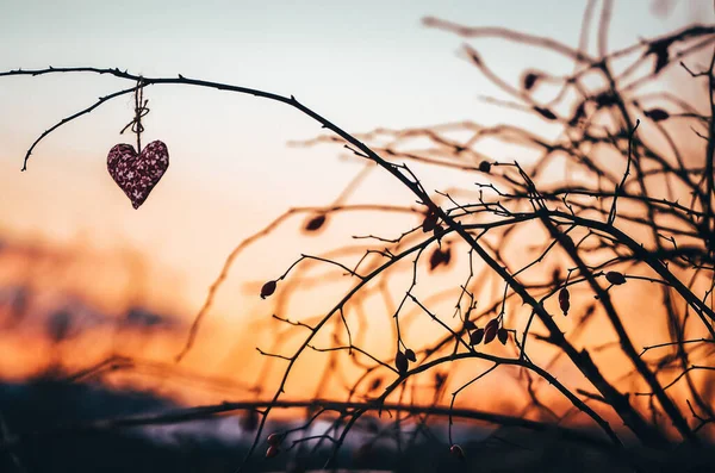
the pink heart near <137, 169> z distance from camera:
98.7cm
the pink heart near <137, 169>_width:
5.6cm
